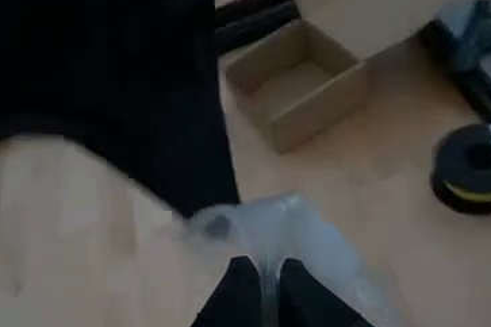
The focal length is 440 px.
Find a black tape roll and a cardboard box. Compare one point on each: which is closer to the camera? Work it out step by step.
Black tape roll: pixel (472, 185), depth ≈ 33.1 cm
Cardboard box: pixel (298, 77), depth ≈ 48.4 cm
Depths: 33.1 < 48.4
Closer to the camera: black tape roll
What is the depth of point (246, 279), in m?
0.090
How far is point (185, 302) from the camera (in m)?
0.385
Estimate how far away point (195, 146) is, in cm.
13.3
